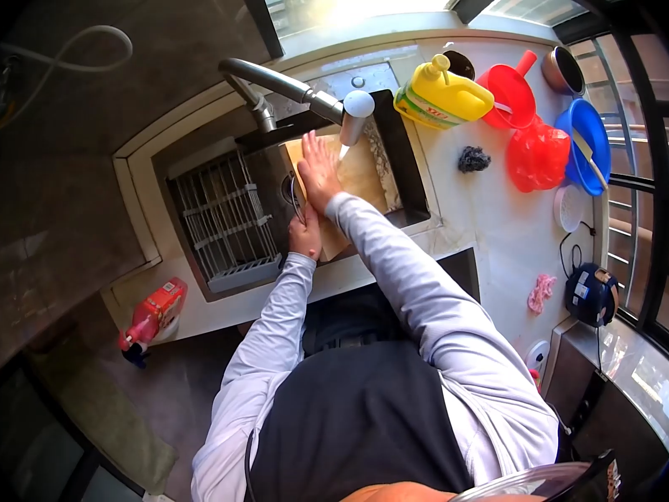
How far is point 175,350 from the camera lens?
89.4 cm

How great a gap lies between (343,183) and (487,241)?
438mm

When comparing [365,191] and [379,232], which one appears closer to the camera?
[379,232]

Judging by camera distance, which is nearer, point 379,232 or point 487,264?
point 379,232

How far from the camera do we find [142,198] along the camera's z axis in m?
0.58

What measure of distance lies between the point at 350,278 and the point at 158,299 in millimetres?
499

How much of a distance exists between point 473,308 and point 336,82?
1.864ft

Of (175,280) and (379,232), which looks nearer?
(379,232)

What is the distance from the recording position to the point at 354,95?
0.649ft

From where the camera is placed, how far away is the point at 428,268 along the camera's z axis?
373 millimetres

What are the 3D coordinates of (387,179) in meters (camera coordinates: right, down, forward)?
(0.173, -0.232, 0.799)

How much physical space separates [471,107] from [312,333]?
0.53m

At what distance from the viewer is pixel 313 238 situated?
1.521 ft

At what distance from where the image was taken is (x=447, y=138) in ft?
1.90

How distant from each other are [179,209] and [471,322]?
698 mm

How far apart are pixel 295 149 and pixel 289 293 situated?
27.0 centimetres

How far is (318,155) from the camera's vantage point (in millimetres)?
483

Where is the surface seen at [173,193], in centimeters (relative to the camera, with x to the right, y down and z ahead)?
(-43.6, -15.7, 58.8)

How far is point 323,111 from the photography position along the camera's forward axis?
25.4 centimetres

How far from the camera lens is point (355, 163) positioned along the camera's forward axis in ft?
2.02

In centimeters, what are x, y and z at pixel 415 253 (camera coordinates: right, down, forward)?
(12.8, 0.3, 39.2)
